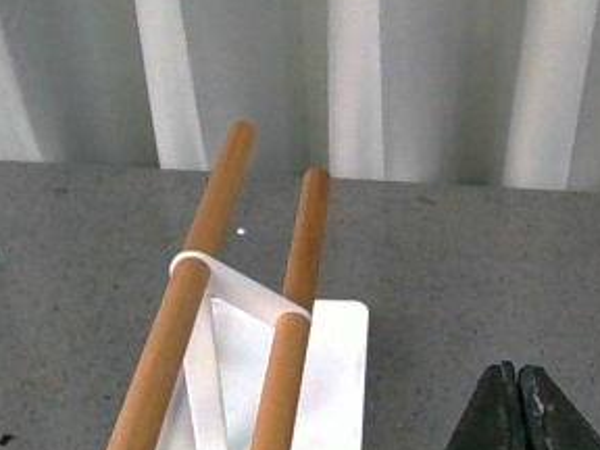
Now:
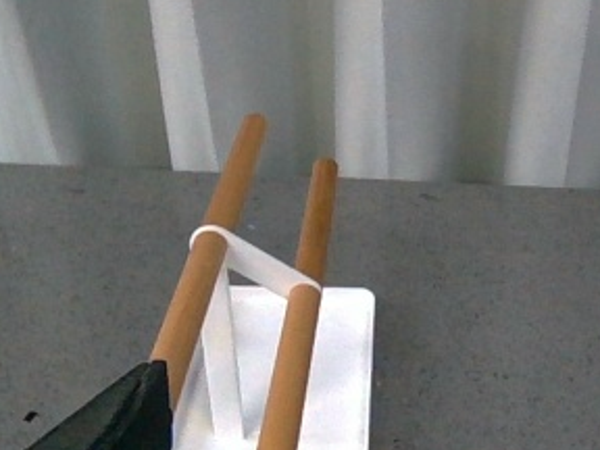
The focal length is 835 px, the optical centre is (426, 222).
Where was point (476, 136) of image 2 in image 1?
[475, 136]
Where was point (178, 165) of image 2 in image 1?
[165, 163]
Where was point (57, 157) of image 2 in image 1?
[39, 152]
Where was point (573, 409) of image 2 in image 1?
hidden
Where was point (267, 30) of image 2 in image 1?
[258, 25]
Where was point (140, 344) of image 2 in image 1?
[123, 361]
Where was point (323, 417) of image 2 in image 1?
[313, 442]
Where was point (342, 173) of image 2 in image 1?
[336, 176]
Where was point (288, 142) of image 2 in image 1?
[280, 140]
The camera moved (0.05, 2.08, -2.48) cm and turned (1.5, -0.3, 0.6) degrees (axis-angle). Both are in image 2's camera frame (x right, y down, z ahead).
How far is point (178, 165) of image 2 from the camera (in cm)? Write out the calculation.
Same point in image 1: (165, 163)
Lens distortion: small
Corrected for the turn = (165, 163) rotated by (-1.5, 0.3, -0.6) degrees = (170, 188)
Parallax in y = 188 - 165 = 23 px
Pixels from centre = 188 - 222 = -34 px
Depth = (focal length * move down - pixels from centre * move ahead) / parallax = (835 * 2.08 - (-34) * (-2.48)) / 23 = (1736.8 - 84.32) / 23 = 1652.48 / 23 = 71.8 cm
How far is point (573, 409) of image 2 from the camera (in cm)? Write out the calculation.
Same point in image 1: hidden, so can't triangulate
Depth ~ 48.3 cm
